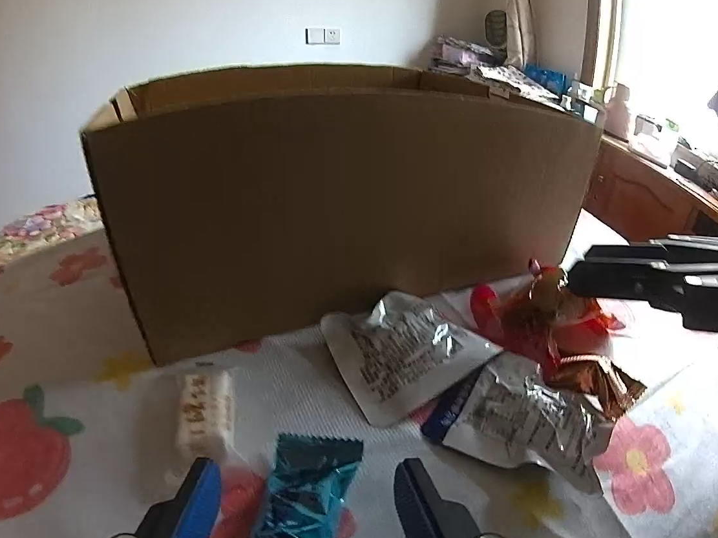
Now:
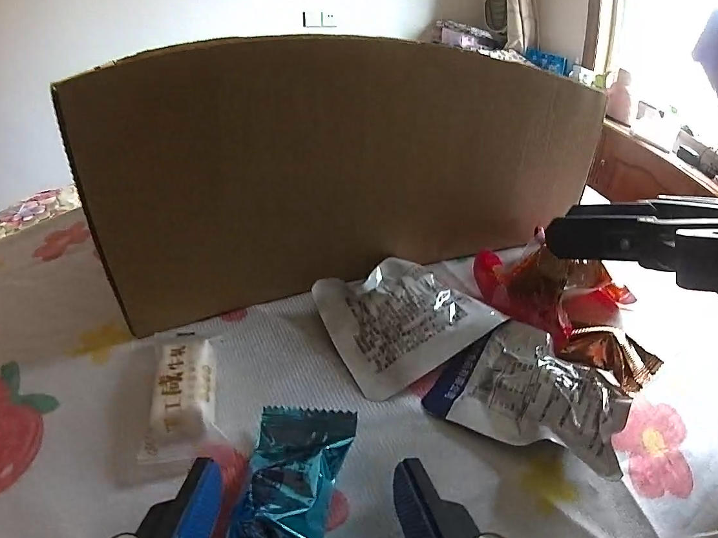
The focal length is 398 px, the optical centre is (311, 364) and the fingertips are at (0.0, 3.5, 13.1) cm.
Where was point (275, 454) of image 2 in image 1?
[290, 476]
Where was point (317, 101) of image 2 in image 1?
[328, 150]
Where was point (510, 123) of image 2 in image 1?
[507, 163]
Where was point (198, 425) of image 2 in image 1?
[221, 451]
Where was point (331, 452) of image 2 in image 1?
[340, 475]
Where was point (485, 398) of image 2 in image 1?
[478, 425]
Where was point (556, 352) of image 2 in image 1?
[545, 380]
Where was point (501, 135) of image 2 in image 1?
[499, 175]
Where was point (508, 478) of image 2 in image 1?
[497, 498]
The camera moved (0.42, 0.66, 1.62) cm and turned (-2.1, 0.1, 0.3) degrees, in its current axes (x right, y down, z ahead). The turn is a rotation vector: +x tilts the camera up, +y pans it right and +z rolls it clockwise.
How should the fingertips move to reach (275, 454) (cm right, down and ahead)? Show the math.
Match in image 1: (290, 476)
Lens distortion: too large to triangulate
Depth by eye ~ 12.4 cm
Right of the camera = (x - centre x) * depth / focal length = (275 - 311) * 12.4 / 398 = -1.1 cm
Down from the camera = (y - centre y) * depth / focal length = (454 - 364) * 12.4 / 398 = 2.8 cm
From the fingertips = (right, down, depth) - fingertips = (-1.1, 2.8, 12.4) - (0.0, 3.5, 13.1) = (-1.1, -0.7, -0.7) cm
Between the fingers? yes
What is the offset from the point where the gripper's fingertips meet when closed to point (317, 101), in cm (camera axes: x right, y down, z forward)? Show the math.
Match in image 1: (328, 150)
Lens distortion: too large to triangulate
Depth by eye ~ 12.3 cm
Right of the camera ~ 0.2 cm
Down from the camera ~ -9.7 cm
From the fingertips = (right, down, depth) - fingertips = (0.2, -9.7, 12.3) - (0.0, 3.5, 13.1) = (0.2, -13.2, -0.8) cm
Between the fingers? no
